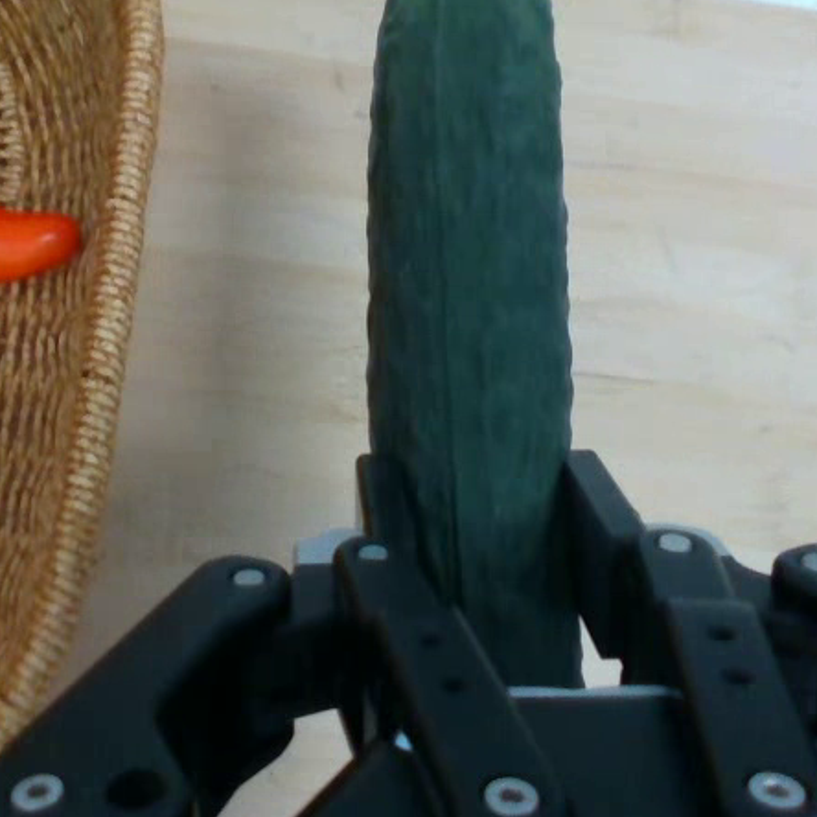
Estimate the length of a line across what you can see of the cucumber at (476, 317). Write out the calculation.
Physical size: about 3.3 cm
Edge pixels: (368, 320), (567, 315)
Size in the image = sqrt((567 - 368)^2 + (320 - 315)^2) = 199 px
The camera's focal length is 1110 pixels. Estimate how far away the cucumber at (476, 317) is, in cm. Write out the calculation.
Distance from the camera = focal length * physical size / size in the image = 1110 * 3.3 / 199 = 18.4 cm
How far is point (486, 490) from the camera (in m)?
0.175
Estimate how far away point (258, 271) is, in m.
0.347
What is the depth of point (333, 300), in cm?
34.6
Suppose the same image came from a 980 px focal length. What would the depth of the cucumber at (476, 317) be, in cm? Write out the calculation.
Distance from the camera = focal length * physical size / size in the image = 980 * 3.3 / 199 = 16.3 cm
